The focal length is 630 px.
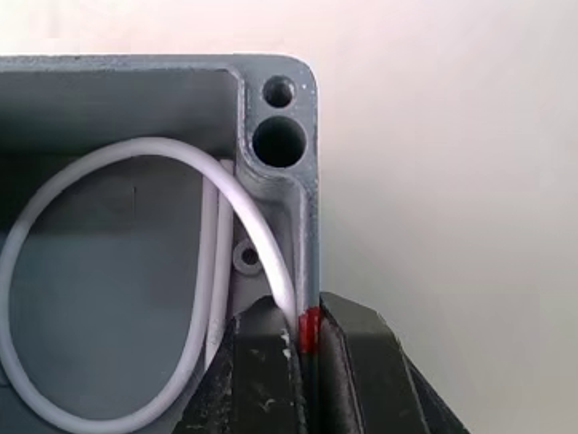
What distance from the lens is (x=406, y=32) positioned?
0.138m

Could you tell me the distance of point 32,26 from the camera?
0.428ft

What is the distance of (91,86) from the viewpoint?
89mm

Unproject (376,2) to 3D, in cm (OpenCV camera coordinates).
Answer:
(1.8, -4.5, 13.9)

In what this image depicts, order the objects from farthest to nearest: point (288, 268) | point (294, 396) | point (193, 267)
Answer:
point (193, 267) > point (288, 268) > point (294, 396)

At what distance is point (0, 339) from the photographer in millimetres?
111

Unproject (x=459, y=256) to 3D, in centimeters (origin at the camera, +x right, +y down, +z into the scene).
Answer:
(3.4, 0.8, 13.0)

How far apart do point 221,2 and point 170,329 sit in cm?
6.9

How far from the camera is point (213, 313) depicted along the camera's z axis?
11.2 centimetres

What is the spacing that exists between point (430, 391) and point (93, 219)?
72 mm

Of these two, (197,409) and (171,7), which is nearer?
(197,409)

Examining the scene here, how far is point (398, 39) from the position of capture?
13.8cm

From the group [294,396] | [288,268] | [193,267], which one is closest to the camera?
[294,396]

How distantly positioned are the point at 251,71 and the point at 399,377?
4.5cm

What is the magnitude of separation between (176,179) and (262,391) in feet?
0.197

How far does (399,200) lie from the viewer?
131mm

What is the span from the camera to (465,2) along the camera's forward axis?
0.142 meters

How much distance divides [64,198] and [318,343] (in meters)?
0.061

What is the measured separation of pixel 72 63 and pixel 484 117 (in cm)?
8.8

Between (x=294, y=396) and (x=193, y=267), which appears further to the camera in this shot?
(x=193, y=267)

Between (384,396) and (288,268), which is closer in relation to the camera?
(384,396)

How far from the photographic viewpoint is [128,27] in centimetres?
13.2

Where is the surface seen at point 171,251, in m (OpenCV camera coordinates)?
(-0.022, 0.007, 0.117)
